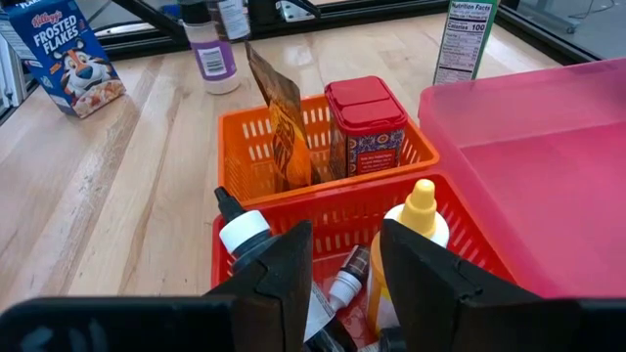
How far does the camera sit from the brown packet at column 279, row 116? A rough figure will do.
About 20 centimetres from the camera.
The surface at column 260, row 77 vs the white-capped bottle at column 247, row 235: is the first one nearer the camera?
No
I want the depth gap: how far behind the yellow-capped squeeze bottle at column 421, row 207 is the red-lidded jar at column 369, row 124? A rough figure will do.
Close to 9 centimetres.
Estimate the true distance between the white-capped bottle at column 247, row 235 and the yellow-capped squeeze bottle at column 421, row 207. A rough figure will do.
Looks like 9 centimetres.
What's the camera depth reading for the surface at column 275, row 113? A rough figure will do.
Somewhere near 20 centimetres.
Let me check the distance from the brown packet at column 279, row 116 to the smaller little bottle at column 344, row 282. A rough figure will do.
11 centimetres or so.
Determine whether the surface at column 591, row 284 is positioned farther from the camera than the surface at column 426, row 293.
Yes
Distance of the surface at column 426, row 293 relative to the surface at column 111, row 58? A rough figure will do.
About 62 centimetres, straight-line.
